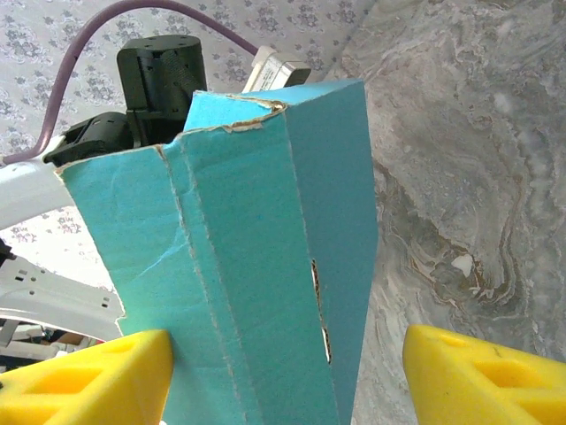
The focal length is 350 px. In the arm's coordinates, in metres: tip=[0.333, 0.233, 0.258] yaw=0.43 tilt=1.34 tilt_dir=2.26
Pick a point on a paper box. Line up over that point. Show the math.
Paper box: pixel (210, 223)
Spot straight below the gripper: (288, 343)
Error right in the image ≈ 0.018 m (measured in the arm's xy plane; from this camera angle, the point appears left of the landing spot)
Error up in the image ≈ 0.009 m
Image right, in the arm's axes = (cos(yaw), sin(yaw)) = (cos(0.43), sin(0.43)) = (0.909, 0.417)
Image up, in the arm's axes = (-sin(yaw), cos(yaw)) = (-0.417, 0.909)
Move = error right · image right + error up · image up = 0.018 · (0.909, 0.417) + 0.009 · (-0.417, 0.909) = (0.013, 0.016) m
Target = tip + move = (0.333, 0.233) + (0.013, 0.016) = (0.346, 0.249) m
Distance to move = √(0.013² + 0.016²) = 0.021 m
Already lined up (within 0.02 m)? 0.021 ≥ 0.02, so no
